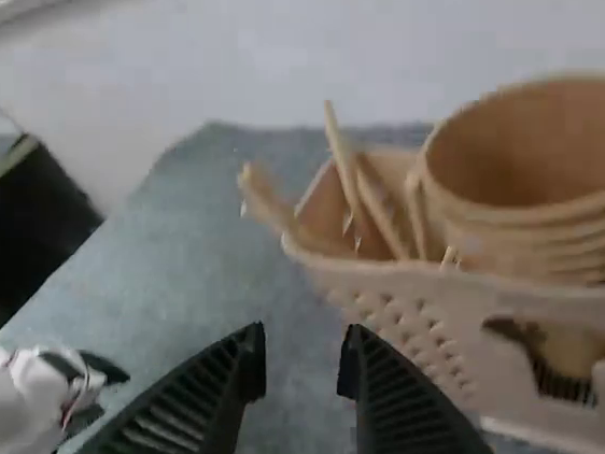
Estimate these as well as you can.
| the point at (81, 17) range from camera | 67 centimetres |
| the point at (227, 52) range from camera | 58 centimetres |
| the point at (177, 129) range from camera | 77 centimetres |
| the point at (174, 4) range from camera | 56 centimetres |
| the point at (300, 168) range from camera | 54 centimetres |
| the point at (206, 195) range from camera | 59 centimetres |
